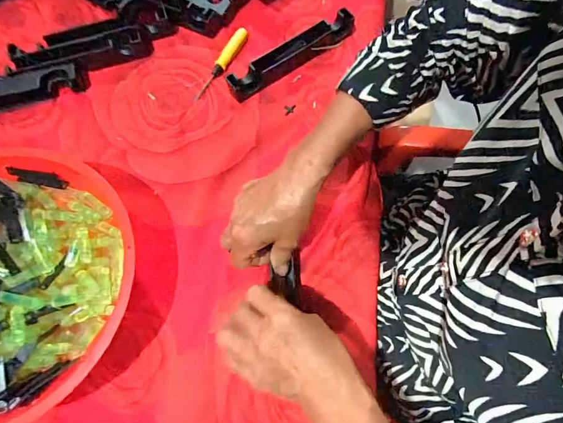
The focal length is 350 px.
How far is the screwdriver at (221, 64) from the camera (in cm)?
46.0
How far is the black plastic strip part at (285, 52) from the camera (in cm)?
46.4
